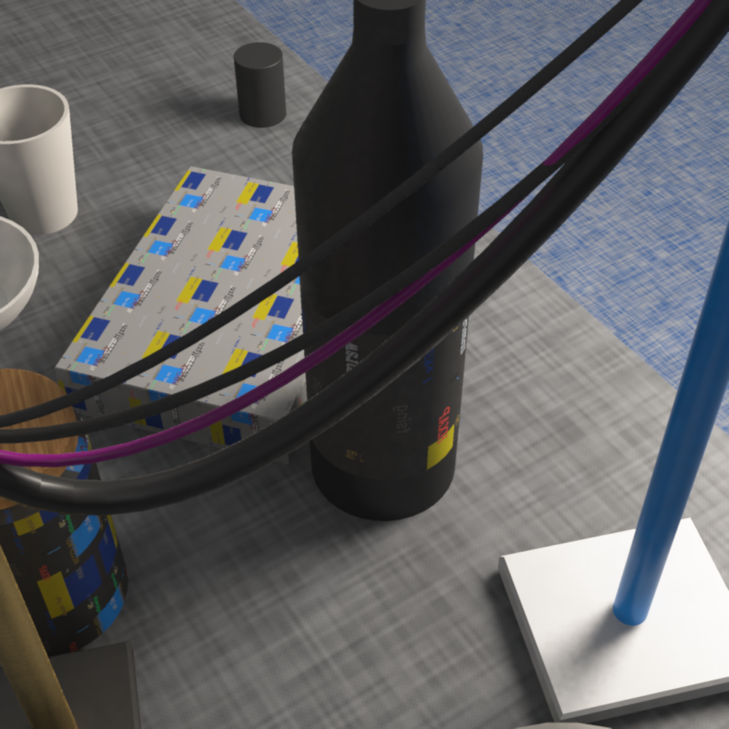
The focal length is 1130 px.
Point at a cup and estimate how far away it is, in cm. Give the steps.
Location: (36, 160)
Edge pixels: (38, 85), (38, 234)
Apparent span = 234 - 85 = 149 px
Physical span ≈ 10.7 cm
Distance from the camera = focal length * physical span / apparent span = 1130 * 10.7 / 149 = 81.1 cm
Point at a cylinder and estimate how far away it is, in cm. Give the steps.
Location: (260, 84)
Edge pixels: (256, 42), (264, 127)
Apparent span = sqrt((264 - 256)^2 + (127 - 42)^2) = 85 px
Physical span ≈ 6.7 cm
Distance from the camera = focal length * physical span / apparent span = 1130 * 6.7 / 85 = 89.1 cm
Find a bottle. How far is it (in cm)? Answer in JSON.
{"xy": [335, 184], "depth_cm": 49.0}
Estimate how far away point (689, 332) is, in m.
1.892
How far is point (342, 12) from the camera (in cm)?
260.3
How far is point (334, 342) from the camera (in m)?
0.398
